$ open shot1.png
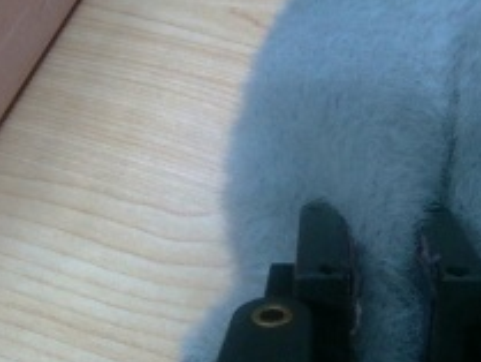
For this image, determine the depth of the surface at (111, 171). 8.2 inches
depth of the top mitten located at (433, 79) 4.8 inches
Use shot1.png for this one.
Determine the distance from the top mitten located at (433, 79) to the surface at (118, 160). 5.2 inches
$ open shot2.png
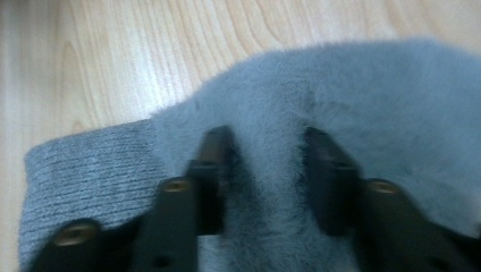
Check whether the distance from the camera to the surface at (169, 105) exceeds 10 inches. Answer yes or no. no
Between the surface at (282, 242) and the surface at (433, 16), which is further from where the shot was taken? the surface at (433, 16)
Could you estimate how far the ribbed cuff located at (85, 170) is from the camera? 3.7 inches
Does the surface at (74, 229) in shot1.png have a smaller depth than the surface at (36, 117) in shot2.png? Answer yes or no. no
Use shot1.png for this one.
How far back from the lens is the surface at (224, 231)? 7.1 inches
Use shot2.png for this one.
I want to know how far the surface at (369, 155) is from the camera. 3.8 inches
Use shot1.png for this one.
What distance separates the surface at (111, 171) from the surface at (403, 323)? 5.8 inches
